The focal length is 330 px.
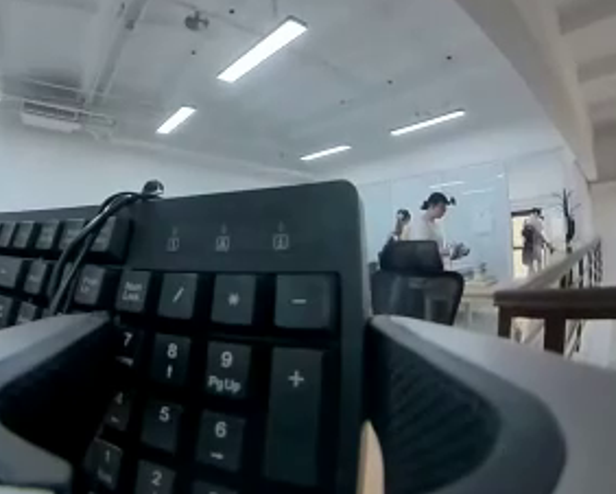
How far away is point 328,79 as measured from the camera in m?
4.592

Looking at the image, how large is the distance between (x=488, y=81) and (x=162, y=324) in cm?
605.7

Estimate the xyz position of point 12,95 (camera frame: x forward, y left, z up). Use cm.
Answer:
(312.8, 417.4, 194.9)

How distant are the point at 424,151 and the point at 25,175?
6.826 m

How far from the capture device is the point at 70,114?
3.785 metres

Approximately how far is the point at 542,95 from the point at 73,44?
4686mm

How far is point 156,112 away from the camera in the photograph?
16.216ft

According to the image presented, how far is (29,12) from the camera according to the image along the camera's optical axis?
1982 mm

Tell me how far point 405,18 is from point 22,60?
4.860 m

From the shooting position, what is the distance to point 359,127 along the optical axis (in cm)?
630.4

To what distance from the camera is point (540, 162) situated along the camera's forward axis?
4.617 meters

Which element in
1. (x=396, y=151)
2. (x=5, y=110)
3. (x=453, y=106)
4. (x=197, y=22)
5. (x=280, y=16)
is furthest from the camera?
(x=396, y=151)

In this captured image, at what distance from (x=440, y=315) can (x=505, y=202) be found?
4147mm

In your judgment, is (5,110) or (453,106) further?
(453,106)

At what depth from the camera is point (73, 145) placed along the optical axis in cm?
426.8

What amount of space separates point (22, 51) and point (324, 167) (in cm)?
602.5

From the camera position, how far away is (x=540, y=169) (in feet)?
15.186

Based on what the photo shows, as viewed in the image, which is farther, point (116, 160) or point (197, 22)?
point (116, 160)

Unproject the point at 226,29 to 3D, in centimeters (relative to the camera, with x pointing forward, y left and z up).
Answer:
(310.8, 87.1, 245.6)

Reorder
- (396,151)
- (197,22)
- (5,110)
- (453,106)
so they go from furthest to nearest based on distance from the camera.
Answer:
(396,151), (453,106), (5,110), (197,22)

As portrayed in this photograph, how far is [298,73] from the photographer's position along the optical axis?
14.197 ft

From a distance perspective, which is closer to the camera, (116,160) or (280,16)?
(280,16)

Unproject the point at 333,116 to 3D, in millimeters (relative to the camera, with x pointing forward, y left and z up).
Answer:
(5989, -541, 2439)
